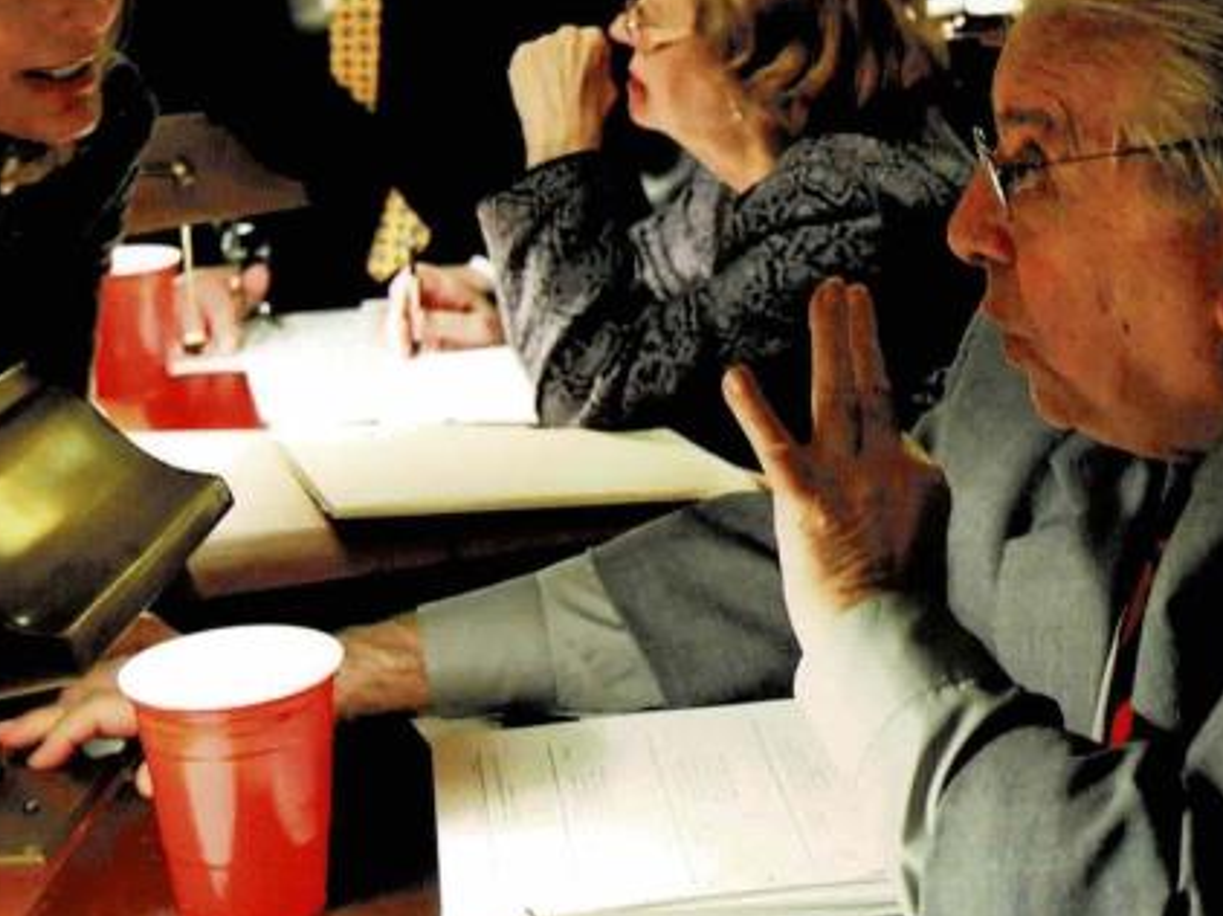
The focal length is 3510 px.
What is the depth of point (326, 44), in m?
3.103
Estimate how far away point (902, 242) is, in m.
2.475
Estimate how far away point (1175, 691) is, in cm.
179.6
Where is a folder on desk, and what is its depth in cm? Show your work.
Position in the image: (502, 471)
Opposite edges: (294, 465), (746, 471)
Size in the image = √((746 − 294)² + (471 − 465)²) = 452 px
Physical size ≈ 30.3 cm
Depth = focal length × physical size ÷ size in the image = 3510 × 30.3 ÷ 452 = 235.3 cm
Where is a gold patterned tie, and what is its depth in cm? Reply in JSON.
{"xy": [363, 59], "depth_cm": 306.4}
